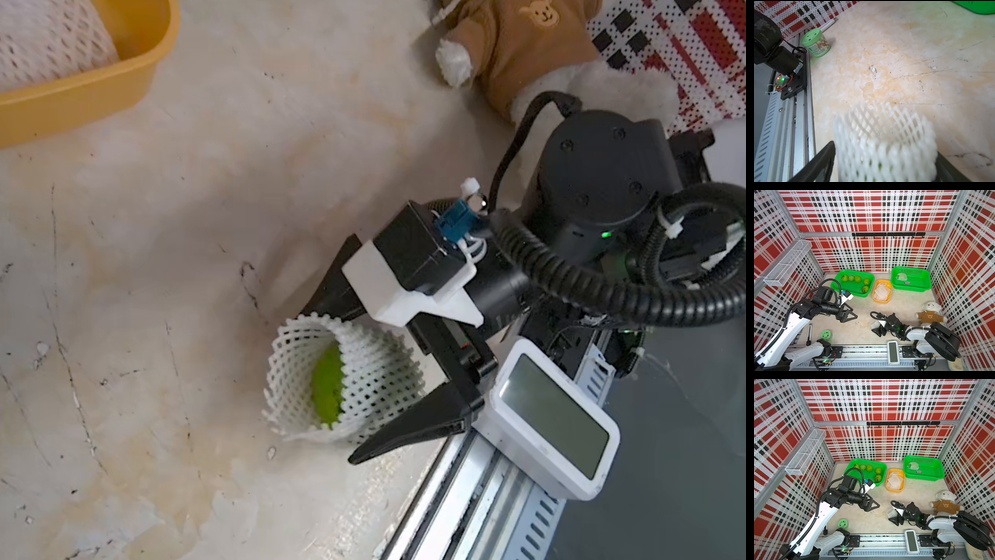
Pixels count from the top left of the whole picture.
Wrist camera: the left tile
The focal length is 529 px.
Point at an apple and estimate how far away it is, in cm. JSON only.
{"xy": [326, 388], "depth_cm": 32.7}
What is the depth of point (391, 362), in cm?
33.1
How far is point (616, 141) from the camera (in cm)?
26.4
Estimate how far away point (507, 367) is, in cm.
42.5
